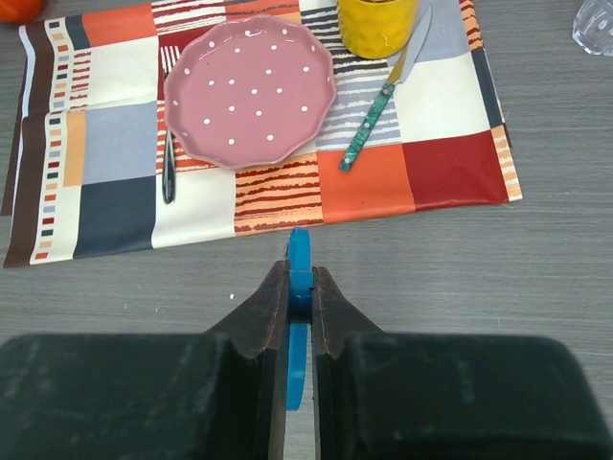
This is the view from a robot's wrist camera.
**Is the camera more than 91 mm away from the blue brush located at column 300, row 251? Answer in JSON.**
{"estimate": true}

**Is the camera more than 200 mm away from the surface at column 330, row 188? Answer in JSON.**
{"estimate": true}

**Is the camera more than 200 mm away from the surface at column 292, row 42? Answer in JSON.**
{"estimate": true}

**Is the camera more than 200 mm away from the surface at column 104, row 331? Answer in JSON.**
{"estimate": true}

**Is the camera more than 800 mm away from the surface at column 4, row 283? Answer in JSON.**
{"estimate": false}

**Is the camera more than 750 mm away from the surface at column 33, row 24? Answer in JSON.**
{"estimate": false}

